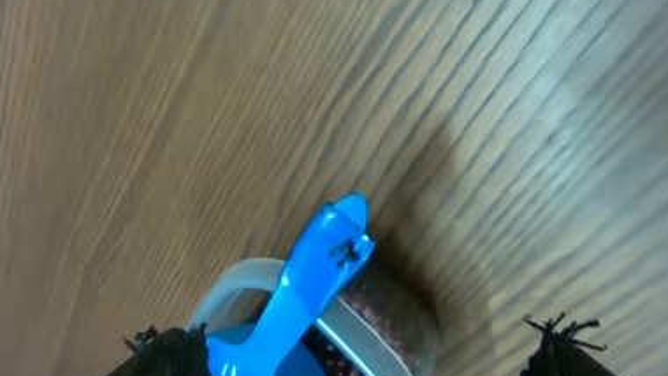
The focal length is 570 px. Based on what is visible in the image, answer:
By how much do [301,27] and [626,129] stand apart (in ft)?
0.512

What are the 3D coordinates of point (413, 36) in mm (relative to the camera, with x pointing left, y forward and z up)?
(-36, 249, 68)

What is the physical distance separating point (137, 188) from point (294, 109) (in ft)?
0.473

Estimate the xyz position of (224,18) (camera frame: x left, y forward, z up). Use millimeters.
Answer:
(58, 302, 90)

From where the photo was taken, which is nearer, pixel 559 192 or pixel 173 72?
pixel 559 192

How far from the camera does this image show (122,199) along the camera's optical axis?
0.397 metres

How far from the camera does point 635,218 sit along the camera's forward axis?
225 mm

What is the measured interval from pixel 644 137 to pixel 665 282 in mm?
61

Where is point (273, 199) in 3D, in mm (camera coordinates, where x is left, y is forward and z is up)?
(33, 325, -6)

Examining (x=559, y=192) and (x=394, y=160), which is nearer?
(x=559, y=192)

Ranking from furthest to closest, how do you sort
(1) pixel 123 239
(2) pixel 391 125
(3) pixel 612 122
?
(1) pixel 123 239
(2) pixel 391 125
(3) pixel 612 122

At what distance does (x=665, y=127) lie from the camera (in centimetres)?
20.8

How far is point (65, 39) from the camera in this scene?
0.375 metres

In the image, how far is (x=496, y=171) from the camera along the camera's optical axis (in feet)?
0.819

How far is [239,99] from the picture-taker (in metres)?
0.315

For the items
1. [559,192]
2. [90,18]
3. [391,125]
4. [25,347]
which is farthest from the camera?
[25,347]

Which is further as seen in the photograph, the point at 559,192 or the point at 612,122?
the point at 559,192

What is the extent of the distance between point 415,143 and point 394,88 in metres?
0.027

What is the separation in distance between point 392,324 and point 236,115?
0.467 ft

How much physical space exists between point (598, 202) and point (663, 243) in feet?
0.096

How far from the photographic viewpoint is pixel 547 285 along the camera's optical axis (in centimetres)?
25.4

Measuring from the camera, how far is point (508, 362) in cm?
27.8

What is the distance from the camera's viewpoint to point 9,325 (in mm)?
538
